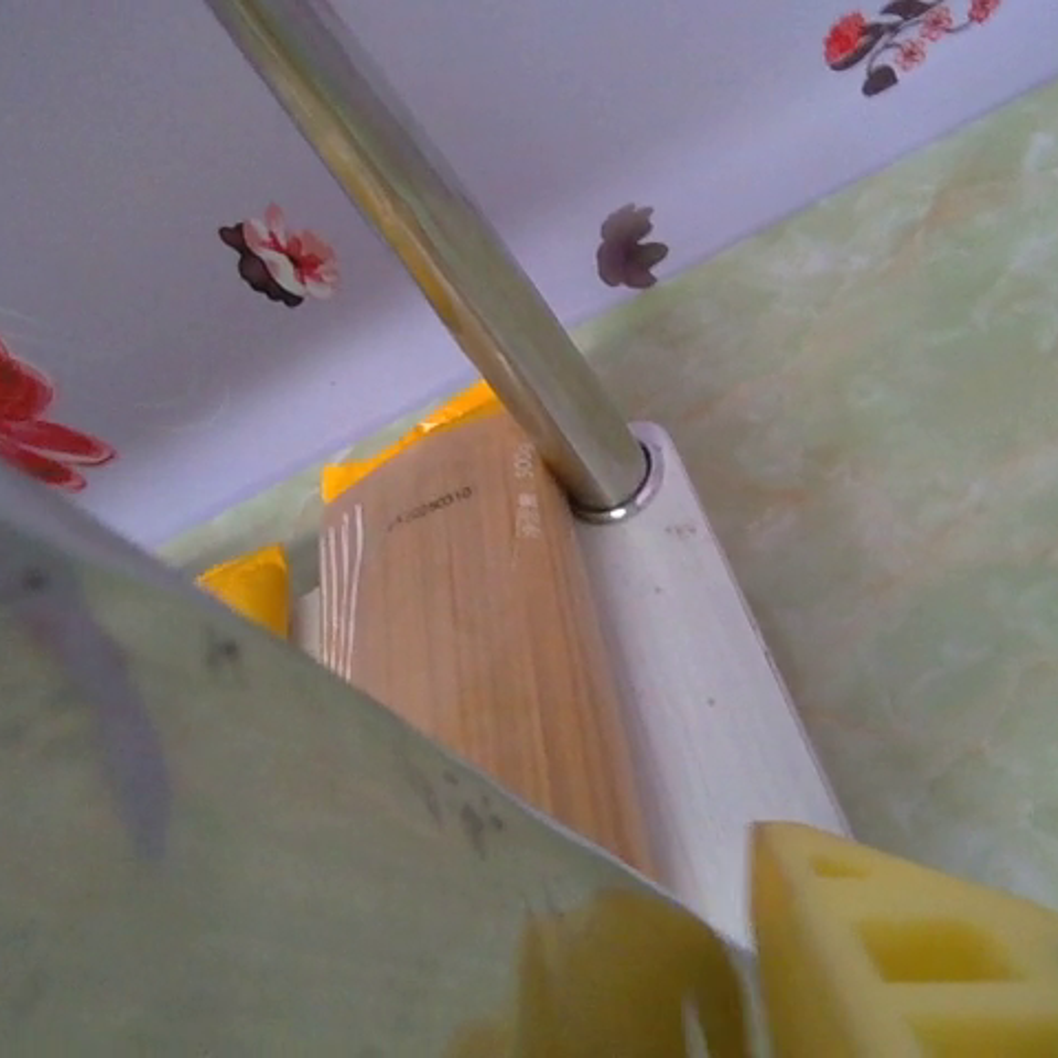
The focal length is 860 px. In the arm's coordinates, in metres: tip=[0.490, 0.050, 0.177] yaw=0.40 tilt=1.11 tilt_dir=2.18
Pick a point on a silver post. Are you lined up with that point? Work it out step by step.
Silver post: pixel (294, 42)
Spot straight below the gripper: (886, 1027)
Gap right in the picture ~ -0.045 m
Gap up in the picture ~ 0.142 m
Picture right, in the arm's axes = (cos(yaw), sin(yaw)) = (cos(0.40), sin(0.40)) = (0.921, 0.389)
Picture up, in the arm's axes = (-sin(yaw), cos(yaw)) = (-0.389, 0.921)
Move = gap right * picture right + gap up * picture up = -0.045 * (0.921, 0.389) + 0.142 * (-0.389, 0.921) = (-0.097, 0.113) m
Goal = tip + move = (0.490, 0.050) + (-0.097, 0.113) = (0.393, 0.163) m
Length of the move = sqrt((-0.097)**2 + 0.113**2) = 0.149 m
Lined up (within 0.02 m)? 0.149 >= 0.02, so no
